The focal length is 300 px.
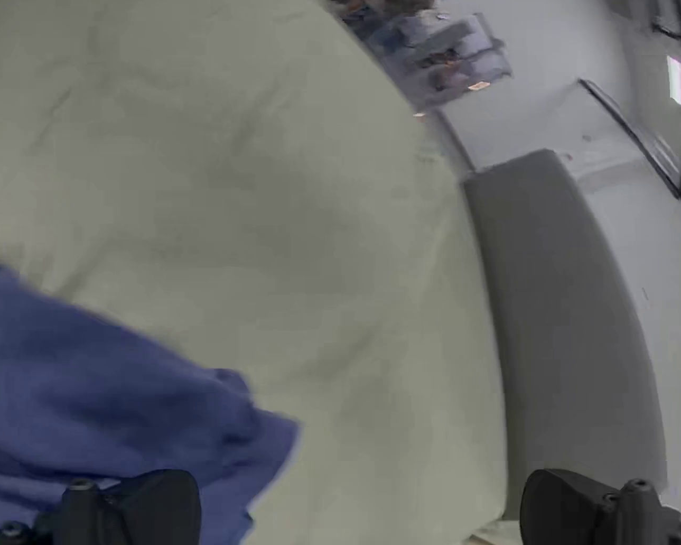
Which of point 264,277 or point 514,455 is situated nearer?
point 264,277

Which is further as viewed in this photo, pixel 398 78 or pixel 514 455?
pixel 398 78

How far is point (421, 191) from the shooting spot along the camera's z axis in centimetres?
74.8

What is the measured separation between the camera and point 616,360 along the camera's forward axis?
59.5 centimetres

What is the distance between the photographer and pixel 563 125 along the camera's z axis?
230.00 inches

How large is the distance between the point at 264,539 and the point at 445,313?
0.52 m

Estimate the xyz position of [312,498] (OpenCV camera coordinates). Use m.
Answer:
(-0.027, 0.192, 0.208)

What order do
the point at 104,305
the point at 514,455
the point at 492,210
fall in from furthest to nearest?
the point at 492,210 > the point at 514,455 > the point at 104,305

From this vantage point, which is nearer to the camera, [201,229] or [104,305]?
[104,305]

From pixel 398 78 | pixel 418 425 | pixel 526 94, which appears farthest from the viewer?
pixel 526 94

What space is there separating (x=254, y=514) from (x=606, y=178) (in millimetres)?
8926

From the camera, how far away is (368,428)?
29.5 cm

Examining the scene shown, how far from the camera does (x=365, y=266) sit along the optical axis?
1.328ft

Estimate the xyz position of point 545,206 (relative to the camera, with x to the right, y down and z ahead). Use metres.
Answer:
(0.813, -0.302, 1.024)

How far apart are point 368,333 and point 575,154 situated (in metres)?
8.88

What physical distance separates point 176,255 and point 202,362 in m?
0.08

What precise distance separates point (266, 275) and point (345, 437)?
17.4 cm

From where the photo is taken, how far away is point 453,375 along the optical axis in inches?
20.48

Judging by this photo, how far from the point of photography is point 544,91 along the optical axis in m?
5.35

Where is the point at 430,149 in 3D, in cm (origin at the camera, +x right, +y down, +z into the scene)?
(33.6, -48.8, 108.7)

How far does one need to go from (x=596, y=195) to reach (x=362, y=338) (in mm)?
8566

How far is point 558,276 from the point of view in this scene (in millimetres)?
855

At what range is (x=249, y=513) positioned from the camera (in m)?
0.16
